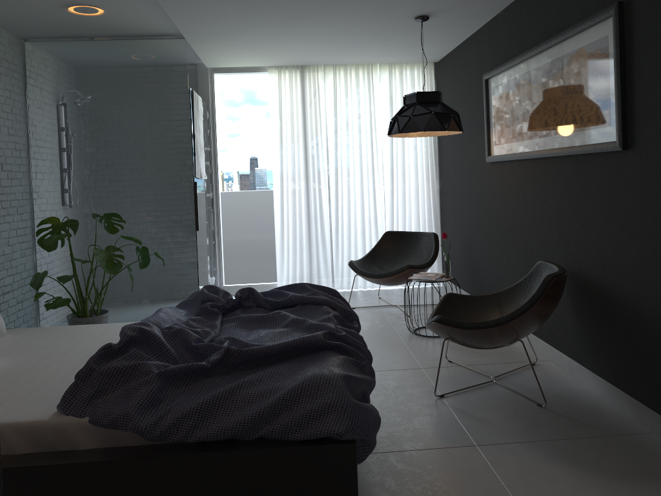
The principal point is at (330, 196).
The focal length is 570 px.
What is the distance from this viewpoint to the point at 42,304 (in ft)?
16.4

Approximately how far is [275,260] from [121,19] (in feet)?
9.93

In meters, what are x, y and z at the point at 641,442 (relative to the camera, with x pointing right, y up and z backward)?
(1.41, -1.11, -2.59)

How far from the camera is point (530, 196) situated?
3.96m

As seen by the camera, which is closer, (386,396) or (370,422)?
(370,422)

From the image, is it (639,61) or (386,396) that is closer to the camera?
(639,61)

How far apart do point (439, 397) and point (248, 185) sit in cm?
370

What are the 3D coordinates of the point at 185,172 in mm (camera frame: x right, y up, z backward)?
(-1283, 221, -5050)

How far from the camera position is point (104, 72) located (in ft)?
16.3

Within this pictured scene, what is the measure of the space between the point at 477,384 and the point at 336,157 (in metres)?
3.35

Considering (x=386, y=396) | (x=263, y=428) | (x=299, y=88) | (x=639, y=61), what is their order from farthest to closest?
(x=299, y=88)
(x=386, y=396)
(x=639, y=61)
(x=263, y=428)

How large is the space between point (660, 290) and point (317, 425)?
1.71 meters

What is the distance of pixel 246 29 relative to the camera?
15.1 ft

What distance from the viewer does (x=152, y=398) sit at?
2.03m

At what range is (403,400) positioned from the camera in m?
3.18

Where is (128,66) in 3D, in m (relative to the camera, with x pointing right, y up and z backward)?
(-1.76, 1.14, -4.98)

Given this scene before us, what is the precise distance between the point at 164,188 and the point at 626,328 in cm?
374

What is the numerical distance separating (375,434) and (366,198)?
4.35 m

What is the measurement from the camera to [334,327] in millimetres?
2595

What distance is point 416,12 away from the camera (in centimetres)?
431

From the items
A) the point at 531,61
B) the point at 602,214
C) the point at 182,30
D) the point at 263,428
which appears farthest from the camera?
the point at 182,30

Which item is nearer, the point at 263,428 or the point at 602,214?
the point at 263,428

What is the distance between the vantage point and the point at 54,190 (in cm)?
497
